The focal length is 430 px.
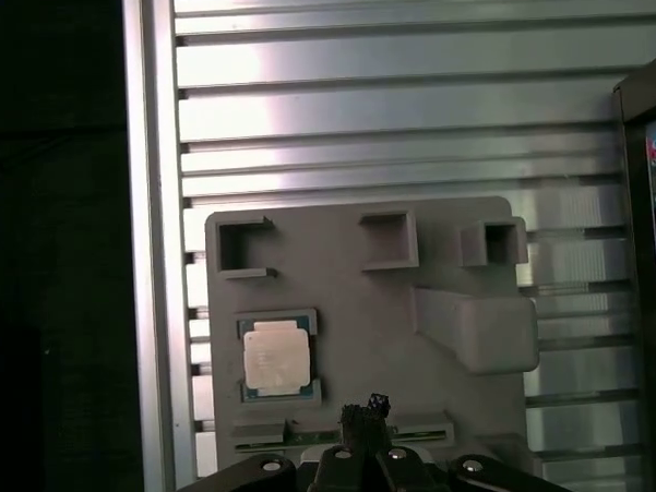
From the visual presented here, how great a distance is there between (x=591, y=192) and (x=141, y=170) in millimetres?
329

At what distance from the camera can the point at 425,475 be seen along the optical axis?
10.0 centimetres

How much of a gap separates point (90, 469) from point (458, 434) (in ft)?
3.91

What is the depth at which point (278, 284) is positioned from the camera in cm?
30.5

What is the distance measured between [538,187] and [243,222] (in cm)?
21.4

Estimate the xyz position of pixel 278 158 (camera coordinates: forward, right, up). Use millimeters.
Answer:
(317, -36, 63)

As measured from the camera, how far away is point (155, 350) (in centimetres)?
30.7

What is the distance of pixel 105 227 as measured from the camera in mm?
1165

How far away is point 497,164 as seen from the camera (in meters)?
0.32

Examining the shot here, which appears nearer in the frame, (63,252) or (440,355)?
(440,355)

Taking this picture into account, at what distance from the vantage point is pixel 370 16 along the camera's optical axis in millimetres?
322

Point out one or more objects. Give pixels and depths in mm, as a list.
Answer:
- slatted table [370, 108]: 318 mm
- grey fixture [346, 304]: 303 mm
- cpu [278, 356]: 286 mm

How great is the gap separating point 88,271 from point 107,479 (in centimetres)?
55.5

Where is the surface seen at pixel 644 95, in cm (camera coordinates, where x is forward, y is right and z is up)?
(28.1, 20.9, 9.9)

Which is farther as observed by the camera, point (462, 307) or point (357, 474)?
point (462, 307)

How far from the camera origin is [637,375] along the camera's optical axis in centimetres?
30.4

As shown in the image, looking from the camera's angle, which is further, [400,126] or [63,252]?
[63,252]

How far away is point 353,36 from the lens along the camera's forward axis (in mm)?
322
